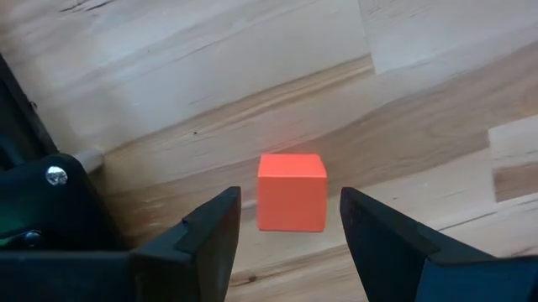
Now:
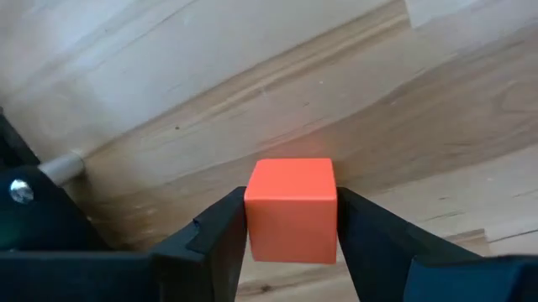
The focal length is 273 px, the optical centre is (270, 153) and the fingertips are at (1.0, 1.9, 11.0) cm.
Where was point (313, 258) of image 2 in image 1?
[308, 227]
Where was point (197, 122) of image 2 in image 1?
[213, 129]
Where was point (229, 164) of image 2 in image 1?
[233, 166]
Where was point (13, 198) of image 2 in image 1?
[49, 181]
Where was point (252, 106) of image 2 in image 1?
[259, 119]
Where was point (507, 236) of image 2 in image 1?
[442, 228]
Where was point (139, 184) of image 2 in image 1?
[151, 180]
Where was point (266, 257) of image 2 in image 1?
[270, 226]
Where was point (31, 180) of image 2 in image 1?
[66, 167]
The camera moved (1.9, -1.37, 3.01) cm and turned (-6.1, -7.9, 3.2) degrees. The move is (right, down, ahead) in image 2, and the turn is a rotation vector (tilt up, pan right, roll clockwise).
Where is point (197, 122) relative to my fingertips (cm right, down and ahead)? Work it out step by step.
In image 1: (213, 129)
Lens distortion: small
With the camera's turn undone = (213, 129) rotated by (6.1, 7.9, -3.2) degrees = (249, 102)
Disparity in x = 249 - 197 = 52 px
Pixels from centre = 249 - 270 = -21 px
Depth = (focal length * move right - pixels from centre * move ahead) / disparity = (273 * 1.9 - (-21) * 3.01) / 52 = (518.7 - (-63.21)) / 52 = 581.91 / 52 = 11.2 cm
Right of the camera = (x - centre x) * depth / focal length = (197 - 270) * 11.2 / 273 = -3.0 cm
Down from the camera = (y - centre y) * depth / focal length = (122 - 153) * 11.2 / 273 = -1.3 cm
From the fingertips = (right, down, depth) - fingertips = (-3.0, -1.3, 11.2) - (1.0, 1.9, 11.0) = (-4.0, -3.2, 0.2) cm
Between the fingers? no
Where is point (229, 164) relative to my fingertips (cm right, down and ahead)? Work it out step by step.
In image 1: (233, 166)
Lens distortion: small
With the camera's turn undone = (233, 166) rotated by (6.1, 7.9, -3.2) degrees = (271, 138)
Disparity in x = 271 - 229 = 42 px
Pixels from centre = 271 - 270 = 1 px
Depth = (focal length * move right - pixels from centre * move ahead) / disparity = (273 * 1.9 - 1 * 3.01) / 42 = (518.7 - 3.01) / 42 = 515.69 / 42 = 12.3 cm
Right of the camera = (x - centre x) * depth / focal length = (229 - 270) * 12.3 / 273 = -1.8 cm
Down from the camera = (y - centre y) * depth / focal length = (164 - 153) * 12.3 / 273 = 0.5 cm
From the fingertips = (right, down, depth) - fingertips = (-1.8, 0.5, 12.3) - (1.0, 1.9, 11.0) = (-2.8, -1.4, 1.3) cm
Between the fingers? no
